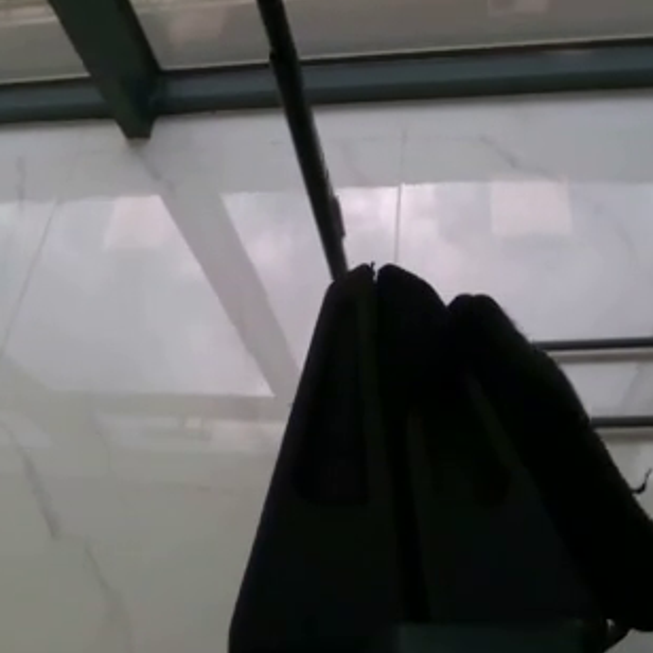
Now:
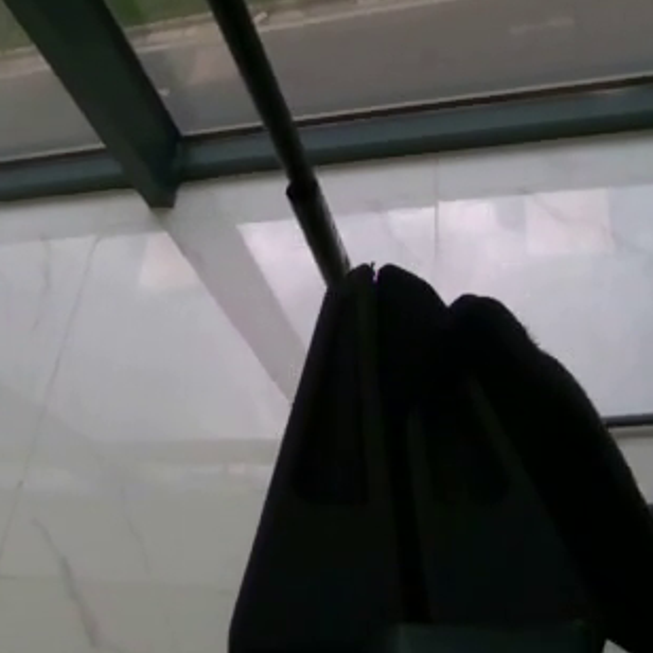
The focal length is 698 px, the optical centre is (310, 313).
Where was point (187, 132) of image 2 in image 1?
[167, 67]
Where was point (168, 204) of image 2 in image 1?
[145, 136]
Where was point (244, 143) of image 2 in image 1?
[224, 80]
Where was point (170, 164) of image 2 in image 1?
[148, 97]
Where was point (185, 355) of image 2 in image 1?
[155, 275]
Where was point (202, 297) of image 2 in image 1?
[174, 223]
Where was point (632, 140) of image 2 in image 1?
[588, 99]
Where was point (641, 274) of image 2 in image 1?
[587, 218]
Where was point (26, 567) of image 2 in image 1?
out of view
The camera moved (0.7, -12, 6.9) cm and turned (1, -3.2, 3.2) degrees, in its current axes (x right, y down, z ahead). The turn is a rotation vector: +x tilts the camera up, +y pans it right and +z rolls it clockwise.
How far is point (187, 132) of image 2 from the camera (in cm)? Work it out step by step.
Same point in image 1: (167, 67)
Lens distortion: small
Without the rotation = (167, 67) rotated by (-1, 3.2, -3.2) degrees = (195, 90)
Disparity in y = 90 - 132 = -42 px
Pixels from centre = 90 - 313 = -223 px
Depth = (focal length * move down - pixels from centre * move ahead) / disparity = (698 * (-12) - (-223) * 6.9) / (-42) = (-8376 - (-1538.7)) / (-42) = -6837.3 / (-42) = 162.8 cm
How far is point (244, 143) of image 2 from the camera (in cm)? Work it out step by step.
Same point in image 1: (224, 80)
Lens distortion: small
Without the rotation = (224, 80) rotated by (-1, 3.2, -3.2) degrees = (251, 99)
Disparity in y = 99 - 143 = -44 px
Pixels from centre = 99 - 313 = -214 px
Depth = (focal length * move down - pixels from centre * move ahead) / disparity = (698 * (-12) - (-214) * 6.9) / (-44) = (-8376 - (-1476.6)) / (-44) = -6899.4 / (-44) = 156.8 cm
